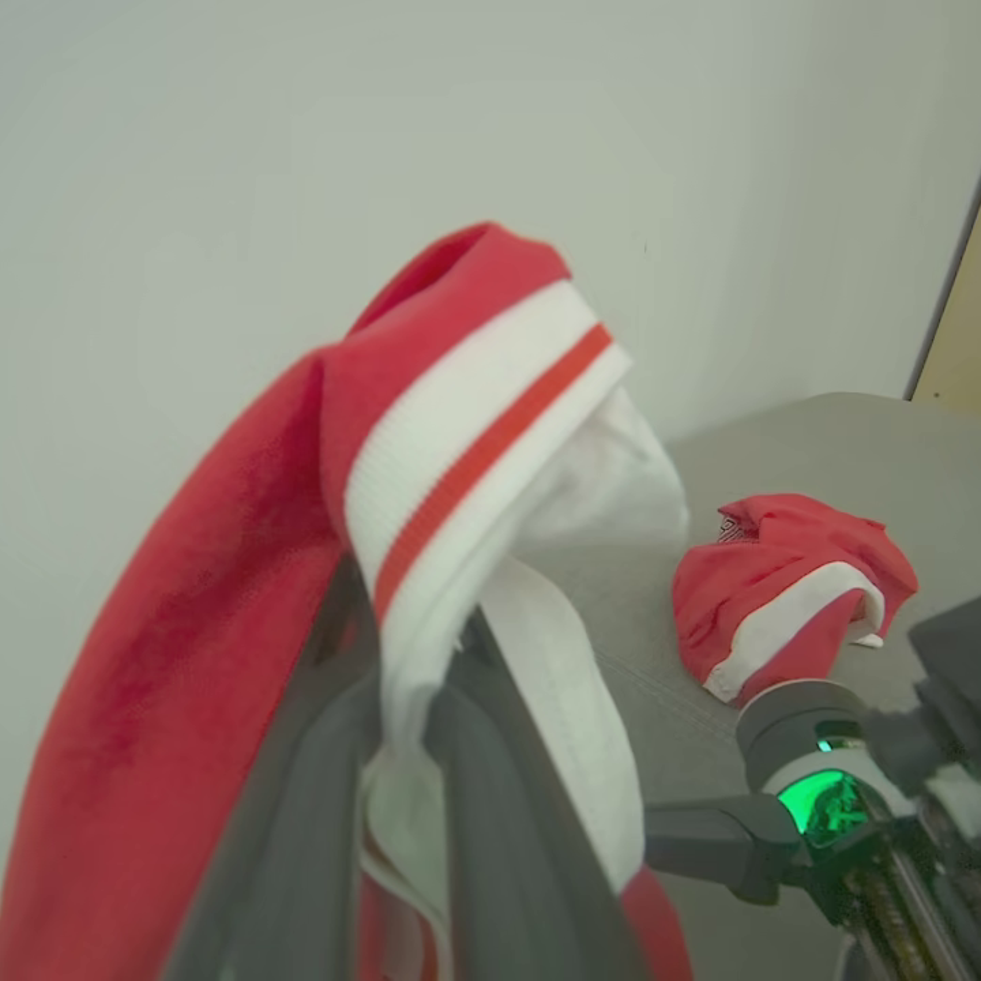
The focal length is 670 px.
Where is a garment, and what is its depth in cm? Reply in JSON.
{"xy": [801, 583], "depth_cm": 42.2}
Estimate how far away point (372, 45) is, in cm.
47.6
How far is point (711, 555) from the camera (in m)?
0.482
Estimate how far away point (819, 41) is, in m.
0.847
